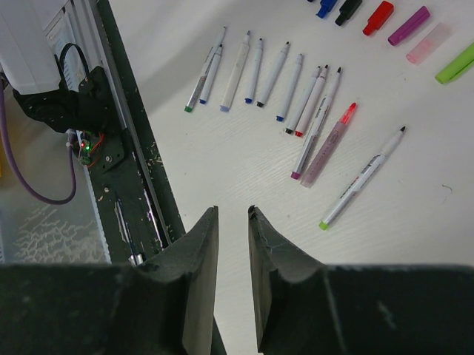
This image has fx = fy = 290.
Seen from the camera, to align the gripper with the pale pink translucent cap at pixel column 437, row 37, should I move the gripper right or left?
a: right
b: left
a
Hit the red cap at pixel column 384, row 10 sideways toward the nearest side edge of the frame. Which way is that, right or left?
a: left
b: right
b
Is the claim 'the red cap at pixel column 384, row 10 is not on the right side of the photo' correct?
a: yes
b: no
b
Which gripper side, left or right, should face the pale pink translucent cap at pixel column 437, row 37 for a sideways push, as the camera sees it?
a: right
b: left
a
